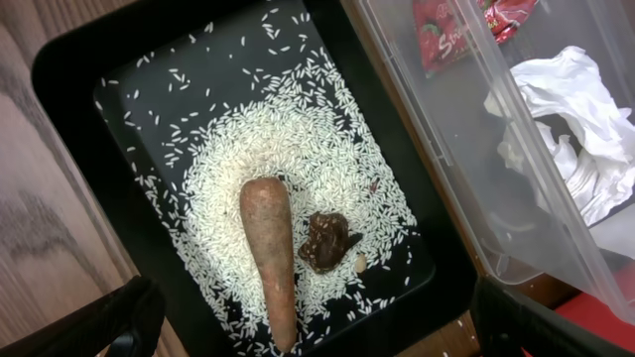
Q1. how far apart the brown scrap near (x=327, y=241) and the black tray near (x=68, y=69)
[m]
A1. My estimate is 0.199m.

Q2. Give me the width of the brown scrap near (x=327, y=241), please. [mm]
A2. Something like 42mm.

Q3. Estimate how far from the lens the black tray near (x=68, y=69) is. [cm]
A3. Roughly 20.0cm.

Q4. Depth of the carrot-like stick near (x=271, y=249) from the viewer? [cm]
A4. It's roughly 21.0cm from the lens.

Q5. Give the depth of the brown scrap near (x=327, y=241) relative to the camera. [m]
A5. Maybe 0.225m.

